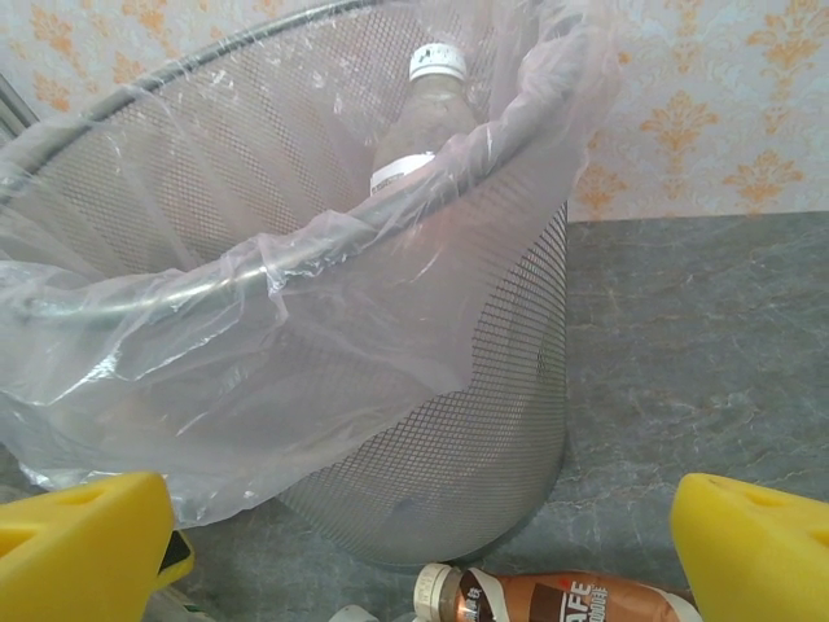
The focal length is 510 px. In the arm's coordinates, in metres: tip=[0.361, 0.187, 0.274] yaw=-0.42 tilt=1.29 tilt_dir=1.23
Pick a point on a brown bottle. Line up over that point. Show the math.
Brown bottle: at (558, 603)
Where the gripper would land: below the picture
Offset right in the picture ≈ 0.013 m
Offset up in the picture ≈ 0.040 m
Picture right, in the arm's axes = (cos(yaw), sin(yaw)) = (cos(-0.42), sin(-0.42)) = (0.913, -0.408)
Picture up, in the arm's axes = (-sin(yaw), cos(yaw)) = (0.408, 0.913)
Move = offset right * picture right + offset up * picture up = 0.013 * (0.913, -0.408) + 0.040 * (0.408, 0.913) = (0.028, 0.031) m
Goal = tip + move = (0.361, 0.187) + (0.028, 0.031) = (0.389, 0.218) m
Length of the move = sqrt(0.028^2 + 0.031^2) = 0.042 m
Lined up before moving (within 0.02 m)? 0.042 >= 0.02, so no
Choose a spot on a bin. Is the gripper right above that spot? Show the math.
Bin: at (428, 441)
Where the gripper would land: below the picture
Offset right in the picture ≈ -0.024 m
Offset up in the picture ≈ 0.074 m
Picture right, in the arm's axes = (cos(yaw), sin(yaw)) = (cos(-0.42), sin(-0.42)) = (0.913, -0.408)
Picture up, in the arm's axes = (-sin(yaw), cos(yaw)) = (0.408, 0.913)
Move = offset right * picture right + offset up * picture up = -0.024 * (0.913, -0.408) + 0.074 * (0.408, 0.913) = (0.008, 0.077) m
Goal = tip + move = (0.361, 0.187) + (0.008, 0.077) = (0.369, 0.264) m
Length of the move = sqrt(0.008^2 + 0.077^2) = 0.077 m
Lined up (within 0.02 m)? 0.077 >= 0.02, so no
